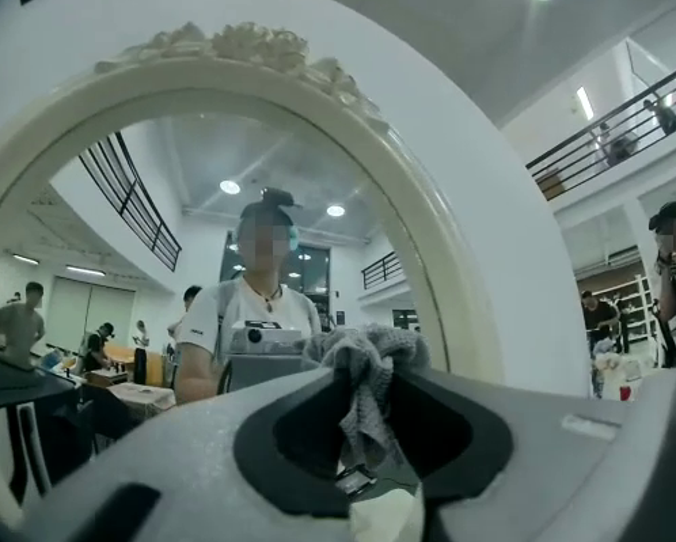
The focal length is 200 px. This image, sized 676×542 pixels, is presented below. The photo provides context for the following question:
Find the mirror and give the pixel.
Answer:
(125, 276)

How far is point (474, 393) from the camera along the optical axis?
0.058 meters

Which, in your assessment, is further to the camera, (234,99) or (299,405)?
(234,99)

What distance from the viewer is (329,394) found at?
8.1cm

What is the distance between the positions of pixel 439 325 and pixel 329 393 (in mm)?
136

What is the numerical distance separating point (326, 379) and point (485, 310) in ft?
0.509

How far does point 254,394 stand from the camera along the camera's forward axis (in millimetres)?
70

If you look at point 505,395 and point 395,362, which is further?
point 395,362

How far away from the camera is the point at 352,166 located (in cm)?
19.8

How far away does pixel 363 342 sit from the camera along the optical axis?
0.099 metres

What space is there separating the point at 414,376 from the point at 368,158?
7.33 inches

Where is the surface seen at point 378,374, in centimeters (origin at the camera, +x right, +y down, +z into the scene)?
(1.8, 5.0, 9.1)

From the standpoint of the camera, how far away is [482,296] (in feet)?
0.523

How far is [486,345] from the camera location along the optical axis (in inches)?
5.78

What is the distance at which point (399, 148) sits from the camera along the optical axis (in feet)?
0.576

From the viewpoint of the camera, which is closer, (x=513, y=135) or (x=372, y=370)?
(x=372, y=370)

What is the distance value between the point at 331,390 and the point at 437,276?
0.456 feet

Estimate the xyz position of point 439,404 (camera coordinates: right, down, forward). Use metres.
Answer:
(0.035, 0.048, 0.061)

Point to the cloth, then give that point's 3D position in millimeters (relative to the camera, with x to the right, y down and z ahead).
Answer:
(364, 372), at (12, 51, 95)
